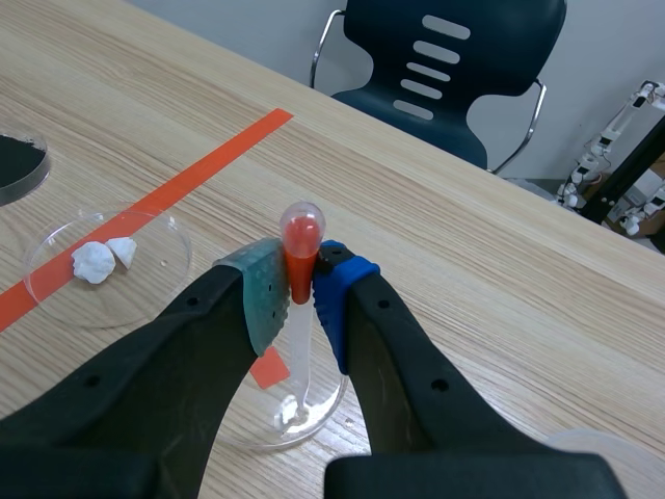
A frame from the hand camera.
When you look at this photo, can you tell me which of the two, the spot at x=355, y=296 or the spot at x=627, y=428, is positioned farther away from the camera that took it?
The spot at x=627, y=428 is deeper.
which one is more distant the spot at x=513, y=362 or the spot at x=175, y=308
Looks like the spot at x=513, y=362.
Quick check: how far is the red bulb located at x=299, y=246 from the spot at x=355, y=296? Measure in cm.
Roughly 2.3 cm.
how far away is the red bulb located at x=299, y=246 from the camera in this shot
Measure in cm.
I'd say 10.5 cm.
